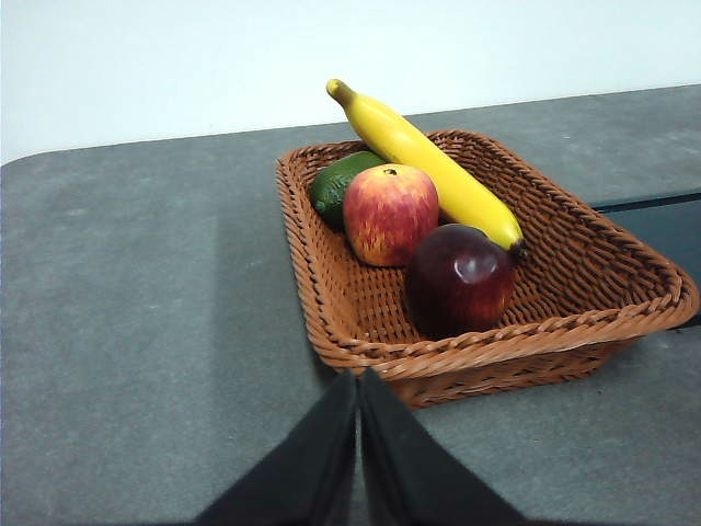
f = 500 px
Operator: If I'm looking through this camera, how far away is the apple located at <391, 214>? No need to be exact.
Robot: Estimated at 33cm.
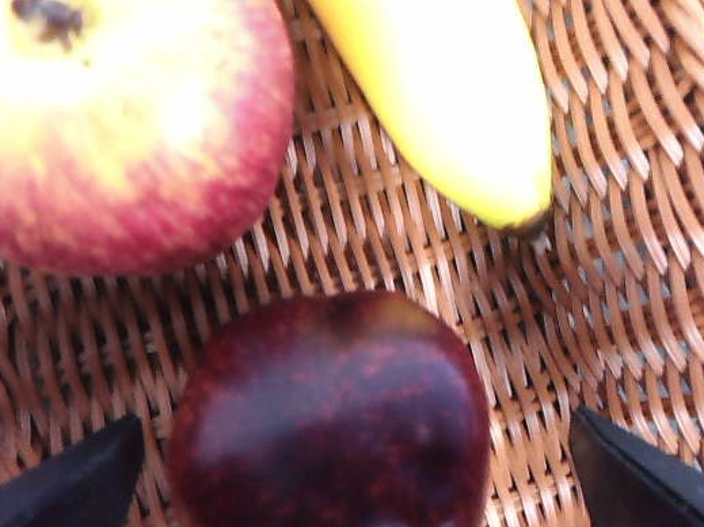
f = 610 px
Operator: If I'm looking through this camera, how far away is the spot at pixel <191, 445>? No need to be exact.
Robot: Estimated at 11cm.
